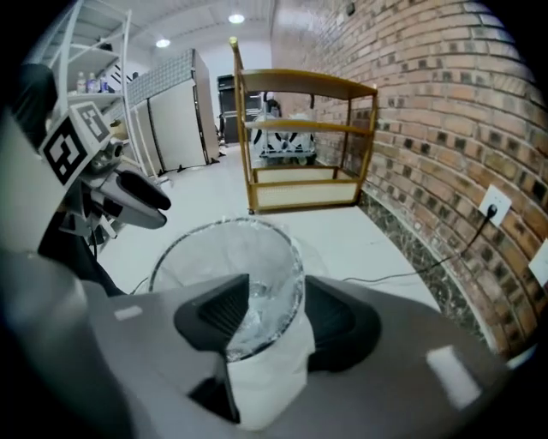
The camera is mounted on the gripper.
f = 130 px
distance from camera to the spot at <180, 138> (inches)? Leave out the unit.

57.9

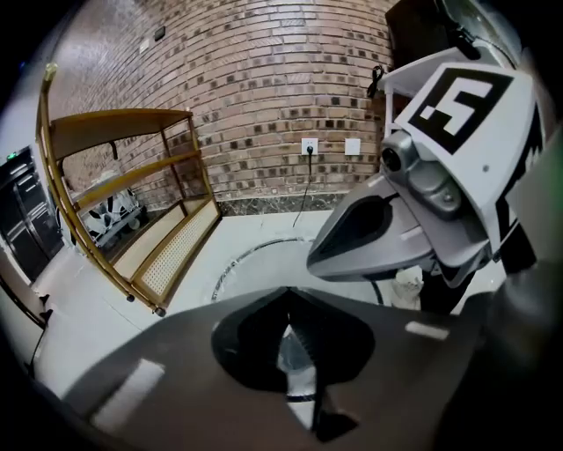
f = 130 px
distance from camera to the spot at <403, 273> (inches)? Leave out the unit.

14.4

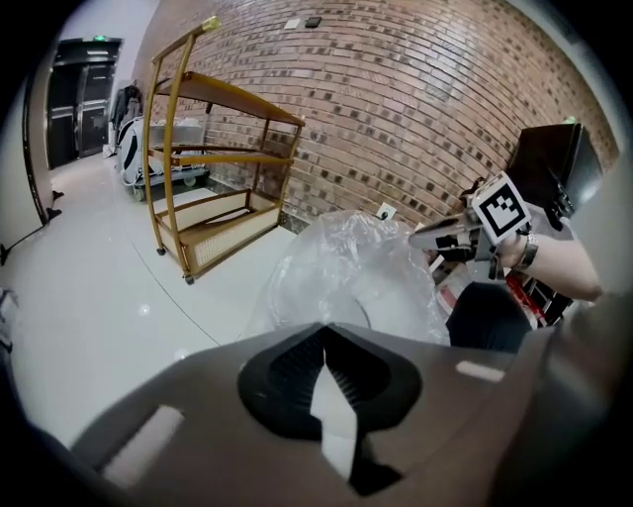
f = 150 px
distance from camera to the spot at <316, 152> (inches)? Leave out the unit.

29.5

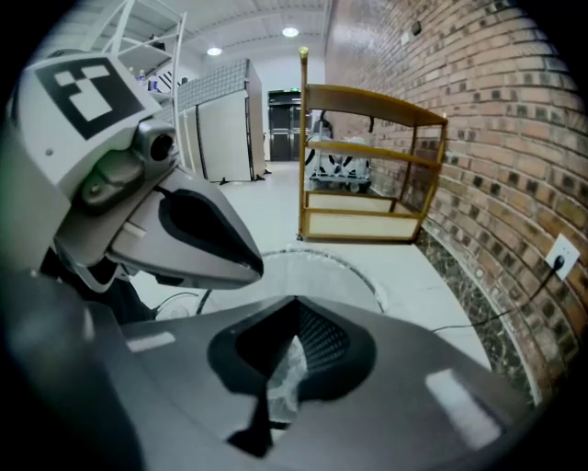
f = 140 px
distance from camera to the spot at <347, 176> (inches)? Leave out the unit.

51.7

